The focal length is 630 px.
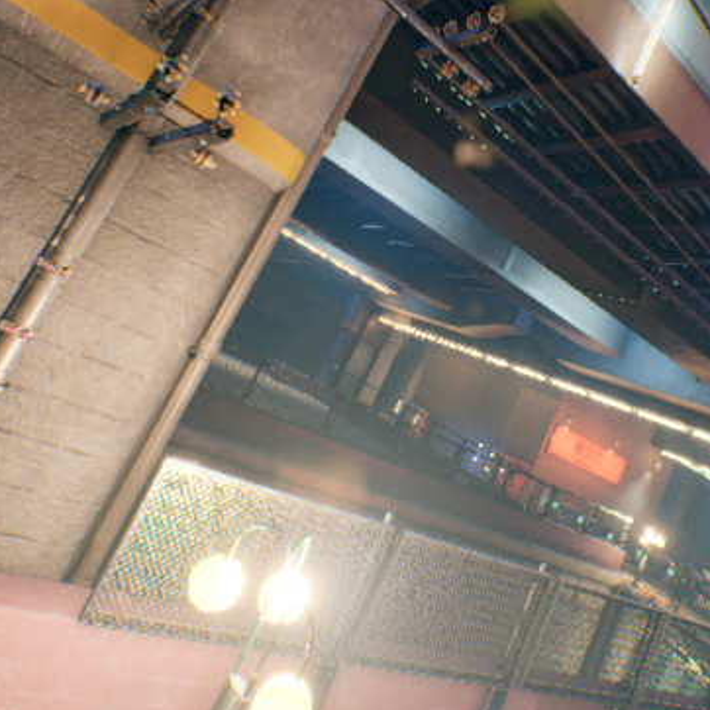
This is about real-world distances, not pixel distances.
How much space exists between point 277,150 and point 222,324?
196cm

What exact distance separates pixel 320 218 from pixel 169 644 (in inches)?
984

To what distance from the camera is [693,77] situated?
32.7ft

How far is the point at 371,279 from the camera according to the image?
124 feet

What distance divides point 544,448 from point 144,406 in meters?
30.5

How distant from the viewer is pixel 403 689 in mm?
6681

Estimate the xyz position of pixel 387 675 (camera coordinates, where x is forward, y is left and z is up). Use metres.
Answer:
(6.55, -0.36, -2.95)

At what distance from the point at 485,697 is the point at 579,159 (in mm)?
10464

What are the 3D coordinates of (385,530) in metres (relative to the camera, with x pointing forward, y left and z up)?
(5.91, -0.31, -1.50)

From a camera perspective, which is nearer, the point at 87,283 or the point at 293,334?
the point at 87,283

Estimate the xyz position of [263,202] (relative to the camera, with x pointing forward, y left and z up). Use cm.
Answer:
(647, 92, 160)

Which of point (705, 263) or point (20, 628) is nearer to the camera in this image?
point (20, 628)

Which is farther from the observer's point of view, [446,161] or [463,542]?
[463,542]

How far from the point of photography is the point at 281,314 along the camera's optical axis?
52.3 metres

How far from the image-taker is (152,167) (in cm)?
584

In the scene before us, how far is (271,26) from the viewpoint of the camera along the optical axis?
590 centimetres

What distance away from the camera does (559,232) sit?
45.5 feet

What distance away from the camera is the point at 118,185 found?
412 centimetres

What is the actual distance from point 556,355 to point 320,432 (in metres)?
12.8

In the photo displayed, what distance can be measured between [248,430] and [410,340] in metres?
47.2

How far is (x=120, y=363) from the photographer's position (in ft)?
20.3

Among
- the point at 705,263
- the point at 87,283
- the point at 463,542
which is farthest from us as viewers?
the point at 463,542

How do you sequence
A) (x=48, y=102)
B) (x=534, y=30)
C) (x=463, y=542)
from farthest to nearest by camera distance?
1. (x=463, y=542)
2. (x=534, y=30)
3. (x=48, y=102)
